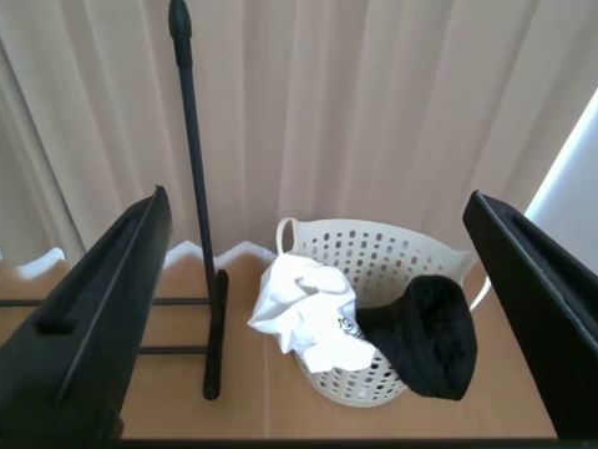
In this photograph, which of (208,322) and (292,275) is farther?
(208,322)

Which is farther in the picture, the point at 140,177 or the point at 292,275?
the point at 140,177

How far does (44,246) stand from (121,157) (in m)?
0.475

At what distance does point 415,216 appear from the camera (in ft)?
4.341

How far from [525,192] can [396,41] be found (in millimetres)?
667

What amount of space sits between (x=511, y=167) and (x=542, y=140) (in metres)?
0.108

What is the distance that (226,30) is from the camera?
917 mm

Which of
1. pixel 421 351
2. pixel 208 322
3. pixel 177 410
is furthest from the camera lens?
pixel 208 322

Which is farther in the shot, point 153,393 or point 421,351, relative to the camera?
point 153,393

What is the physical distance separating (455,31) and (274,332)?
76.6 cm

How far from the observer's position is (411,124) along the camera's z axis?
1.083 metres

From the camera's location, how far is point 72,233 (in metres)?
1.188

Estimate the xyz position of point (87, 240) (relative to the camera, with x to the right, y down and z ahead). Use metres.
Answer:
(-0.638, 0.047, 1.220)

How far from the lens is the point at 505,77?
1009 millimetres

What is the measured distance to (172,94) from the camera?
99.8 cm

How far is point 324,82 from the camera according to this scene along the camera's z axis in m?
1.003

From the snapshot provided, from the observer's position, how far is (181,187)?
1212 mm

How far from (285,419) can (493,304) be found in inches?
29.71

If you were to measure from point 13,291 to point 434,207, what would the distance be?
132.1 cm

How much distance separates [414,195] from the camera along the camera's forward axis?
1260mm

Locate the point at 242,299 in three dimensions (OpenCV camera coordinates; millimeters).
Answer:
(-171, 230, 1245)

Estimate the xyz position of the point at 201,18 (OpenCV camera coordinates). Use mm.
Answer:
(-208, -440, 863)

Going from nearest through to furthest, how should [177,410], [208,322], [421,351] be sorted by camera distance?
[421,351] < [177,410] < [208,322]
